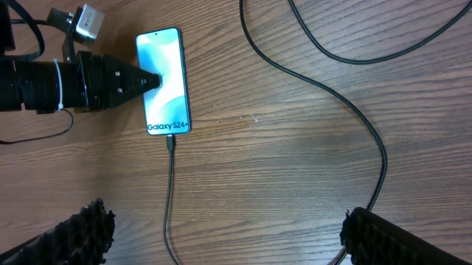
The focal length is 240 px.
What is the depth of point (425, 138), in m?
0.262
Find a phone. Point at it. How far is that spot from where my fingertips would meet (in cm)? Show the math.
Where the fingertips would meet: pixel (233, 219), depth ≈ 9.5 cm
Phone: pixel (159, 46), depth ≈ 36.1 cm
Ahead = object depth − fingertip depth = 36.1 − 9.5 = 26.6 cm
Right of the fingertips ≈ -11.2 cm
Down from the fingertips ≈ -16.3 cm
Distance = √(ahead² + right² + down²) = √(26.6² + (-11.2)² + (-16.3)²) = 33.1 cm
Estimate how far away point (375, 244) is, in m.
0.079
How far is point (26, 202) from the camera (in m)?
0.558
